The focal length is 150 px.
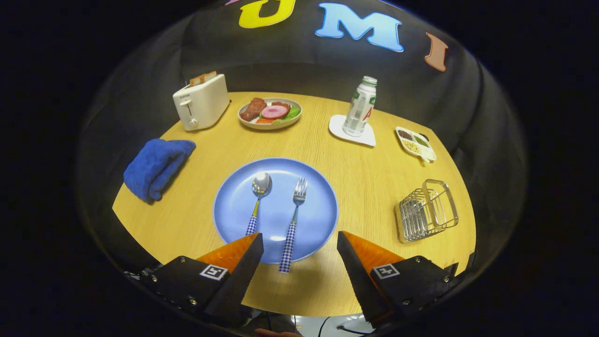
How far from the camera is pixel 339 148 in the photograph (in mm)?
393

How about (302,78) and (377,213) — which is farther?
(302,78)

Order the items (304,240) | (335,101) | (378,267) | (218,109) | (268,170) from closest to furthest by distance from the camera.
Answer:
(378,267) < (304,240) < (268,170) < (218,109) < (335,101)

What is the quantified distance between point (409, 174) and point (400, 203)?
0.139 m

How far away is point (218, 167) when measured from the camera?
324 mm

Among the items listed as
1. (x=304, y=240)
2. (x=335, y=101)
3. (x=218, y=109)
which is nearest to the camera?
(x=304, y=240)

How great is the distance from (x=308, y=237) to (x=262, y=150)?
0.256 metres

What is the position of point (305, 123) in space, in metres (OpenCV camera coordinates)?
(0.006, -0.183, 0.454)

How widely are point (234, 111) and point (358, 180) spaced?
19.97 inches

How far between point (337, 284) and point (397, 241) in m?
0.153

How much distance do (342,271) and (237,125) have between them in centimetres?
51.3

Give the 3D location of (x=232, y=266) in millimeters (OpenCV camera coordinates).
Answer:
(-48, 70, 77)

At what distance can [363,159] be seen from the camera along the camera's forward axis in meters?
0.374

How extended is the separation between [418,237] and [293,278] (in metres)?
0.252

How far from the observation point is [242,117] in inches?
16.65

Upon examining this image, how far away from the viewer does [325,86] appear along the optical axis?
553 mm

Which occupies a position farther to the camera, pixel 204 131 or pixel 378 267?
pixel 204 131

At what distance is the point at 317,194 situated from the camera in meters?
0.283

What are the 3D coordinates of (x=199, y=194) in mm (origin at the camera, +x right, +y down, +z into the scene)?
(-227, 50, 274)

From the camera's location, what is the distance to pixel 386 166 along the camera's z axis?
0.365 meters

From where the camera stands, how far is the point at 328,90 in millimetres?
569

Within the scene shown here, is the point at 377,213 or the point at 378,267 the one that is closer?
the point at 378,267

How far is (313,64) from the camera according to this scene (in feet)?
1.578
